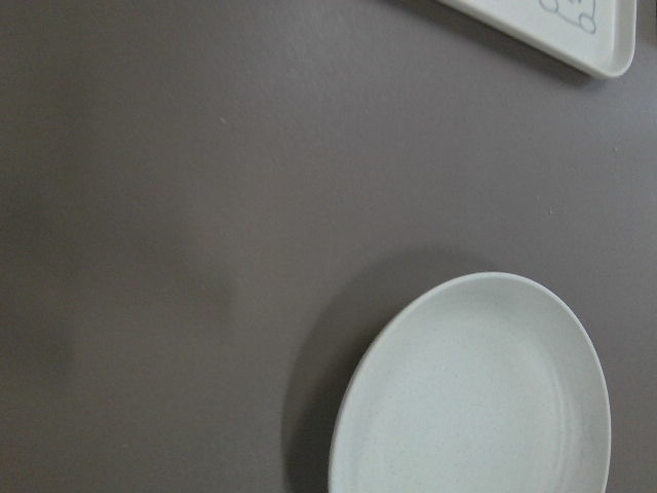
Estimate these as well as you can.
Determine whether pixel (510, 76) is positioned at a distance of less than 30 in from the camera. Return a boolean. True
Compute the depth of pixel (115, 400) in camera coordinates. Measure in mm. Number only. 211
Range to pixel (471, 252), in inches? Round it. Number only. 12
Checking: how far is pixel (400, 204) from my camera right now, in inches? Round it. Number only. 11
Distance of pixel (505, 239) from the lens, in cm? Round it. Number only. 31
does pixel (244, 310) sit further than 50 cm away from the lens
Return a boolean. False
